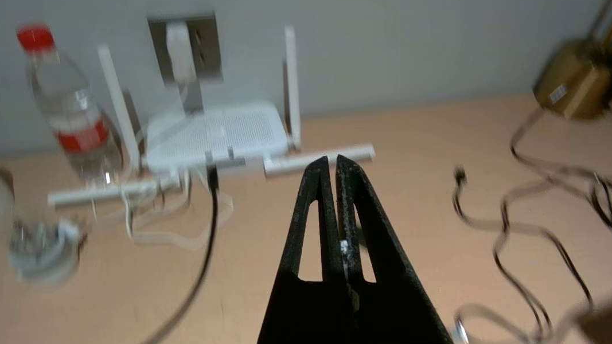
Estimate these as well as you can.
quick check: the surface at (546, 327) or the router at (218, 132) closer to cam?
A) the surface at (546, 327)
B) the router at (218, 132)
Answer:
A
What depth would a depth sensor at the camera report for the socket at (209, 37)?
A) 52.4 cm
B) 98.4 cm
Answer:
A
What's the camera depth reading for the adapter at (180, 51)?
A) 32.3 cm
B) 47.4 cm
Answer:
B
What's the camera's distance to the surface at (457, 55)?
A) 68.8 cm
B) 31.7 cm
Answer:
A
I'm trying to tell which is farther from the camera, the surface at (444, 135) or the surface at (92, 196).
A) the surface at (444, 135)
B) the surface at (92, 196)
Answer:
A
